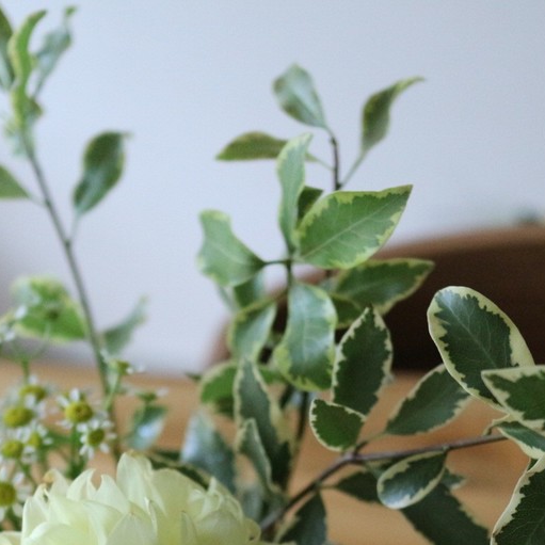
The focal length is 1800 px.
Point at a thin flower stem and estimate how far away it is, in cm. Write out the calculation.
Location: (373, 459)
Edges: (261, 525), (501, 434)
Size in the image = sqrt((501 - 261)**2 + (525 - 434)**2) = 257 px
Real size ~ 6.1 cm
Distance from the camera = focal length * real size / size in the image = 1800 * 6.1 / 257 = 42.7 cm
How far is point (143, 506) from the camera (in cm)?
39.4
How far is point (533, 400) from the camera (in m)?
0.366
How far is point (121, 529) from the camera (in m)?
0.385
